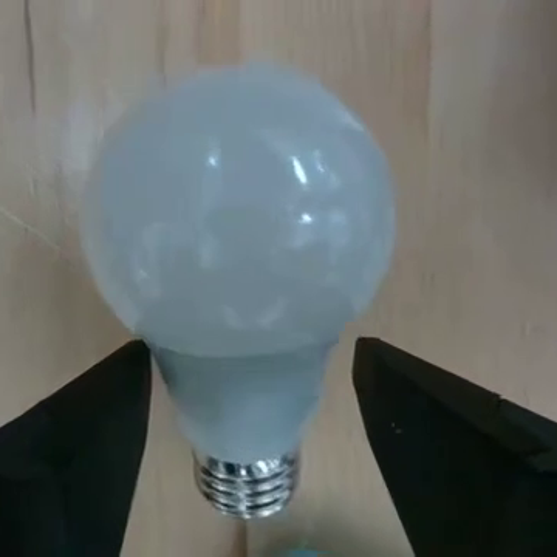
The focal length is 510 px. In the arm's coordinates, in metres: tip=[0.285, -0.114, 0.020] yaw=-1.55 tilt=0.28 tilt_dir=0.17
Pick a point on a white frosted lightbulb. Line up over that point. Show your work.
White frosted lightbulb: at (237, 246)
Where the gripper would land: (266, 362)
Offset right in the image ≈ -0.005 m
Offset up in the image ≈ 0.025 m
Image right, in the arm's axes = (cos(yaw), sin(yaw)) = (cos(-1.55), sin(-1.55)) = (0.021, -1.000)
Image up, in the arm's axes = (-sin(yaw), cos(yaw)) = (1.000, 0.021)
Move = offset right × image right + offset up × image up = -0.005 × (0.021, -1.000) + 0.025 × (1.000, 0.021) = (0.025, 0.006) m
Target = tip + move = (0.285, -0.114) + (0.025, 0.006) = (0.310, -0.108) m
Length of the move = √(0.025² + 0.006²) = 0.026 m
Lined up already (within 0.02 m)? 0.026 ≥ 0.02, so no
